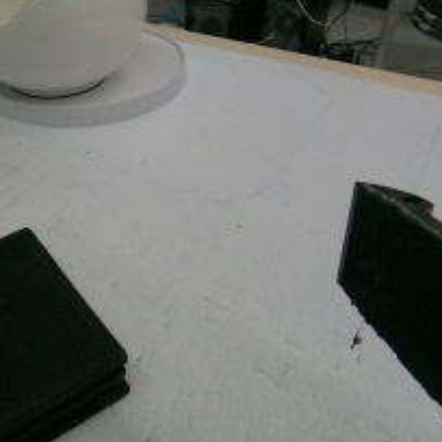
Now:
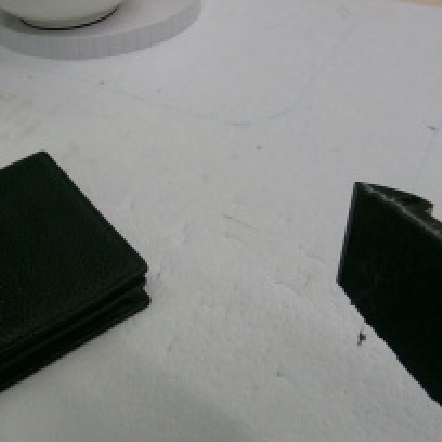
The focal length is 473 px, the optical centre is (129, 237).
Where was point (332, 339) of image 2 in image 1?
[309, 434]
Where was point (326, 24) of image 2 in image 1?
[303, 102]
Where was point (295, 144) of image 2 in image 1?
[274, 223]
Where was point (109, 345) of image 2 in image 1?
[86, 437]
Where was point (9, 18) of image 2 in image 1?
[0, 85]
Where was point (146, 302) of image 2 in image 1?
[125, 390]
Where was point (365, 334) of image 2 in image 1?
[341, 430]
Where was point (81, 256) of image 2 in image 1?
[61, 343]
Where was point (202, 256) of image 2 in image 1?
[182, 341]
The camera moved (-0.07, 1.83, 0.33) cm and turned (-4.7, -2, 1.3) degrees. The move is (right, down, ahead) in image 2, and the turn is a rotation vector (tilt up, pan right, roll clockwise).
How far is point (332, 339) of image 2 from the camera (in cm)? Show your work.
Match in image 1: (309, 434)
Lens distortion: small
With the camera's turn undone = (309, 434) rotated by (4.7, 2, -1.3) degrees = (326, 388)
Parallax in y = 388 − 339 = 49 px
Pixels from centre = 388 − 237 = 151 px
Depth = (focal length × move down − pixels from centre × move ahead) ÷ parallax = (473 × 1.83 − 151 × 0.33) ÷ 49 = (865.59 − 49.83) ÷ 49 = 815.76 ÷ 49 = 16.6 cm
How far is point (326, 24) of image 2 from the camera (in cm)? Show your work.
Match in image 1: (303, 102)
Lens distortion: small
With the camera's turn undone = (303, 102) rotated by (4.7, 2, -1.3) degrees = (324, 52)
Parallax in y = 52 − 24 = 28 px
Pixels from centre = 52 − 237 = -185 px
Depth = (focal length × move down − pixels from centre × move ahead) ÷ parallax = (473 × 1.83 − (-185) × 0.33) ÷ 28 = (865.59 − (-61.05)) ÷ 28 = 926.64 ÷ 28 = 33.1 cm
